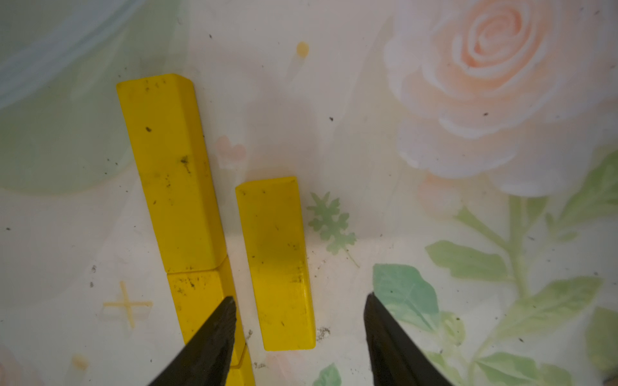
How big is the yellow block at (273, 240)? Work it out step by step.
Actual size ≈ 9.1 cm
Endpoints: (266, 180), (287, 350)
Apparent size = √((287 − 266)² + (350 − 180)²) = 171 px
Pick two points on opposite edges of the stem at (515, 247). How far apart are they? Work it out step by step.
Actual size ≈ 5.8 cm
Endpoints: (511, 195), (520, 297)
Apparent size = √((520 − 511)² + (297 − 195)²) = 102 px
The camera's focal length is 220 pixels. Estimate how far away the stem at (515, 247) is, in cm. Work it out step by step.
Distance from the camera = focal length × actual size ÷ apparent size = 220 × 5.8 ÷ 102 = 12.5 cm
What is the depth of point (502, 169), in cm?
11.1
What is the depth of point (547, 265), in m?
0.119
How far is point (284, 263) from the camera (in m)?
0.112
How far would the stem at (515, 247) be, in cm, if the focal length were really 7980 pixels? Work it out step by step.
Distance from the camera = focal length × actual size ÷ apparent size = 7980 × 5.8 ÷ 102 = 453.8 cm
